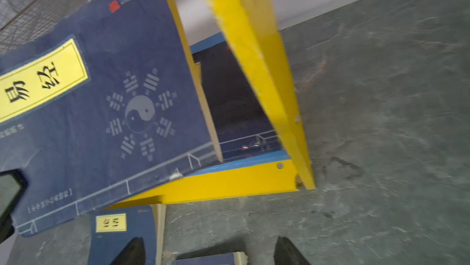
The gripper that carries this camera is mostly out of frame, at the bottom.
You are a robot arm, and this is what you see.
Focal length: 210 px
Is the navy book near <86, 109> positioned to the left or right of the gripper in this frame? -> left
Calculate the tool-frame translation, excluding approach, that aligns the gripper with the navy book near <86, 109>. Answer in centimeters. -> left by 9.4 centimeters, up by 2.8 centimeters
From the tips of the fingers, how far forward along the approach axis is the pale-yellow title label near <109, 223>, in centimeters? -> roughly 25.0 centimeters
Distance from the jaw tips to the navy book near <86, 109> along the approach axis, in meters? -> roughly 0.088 meters
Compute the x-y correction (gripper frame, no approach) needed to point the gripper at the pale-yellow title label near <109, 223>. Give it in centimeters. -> left by 20.6 centimeters, down by 27.4 centimeters
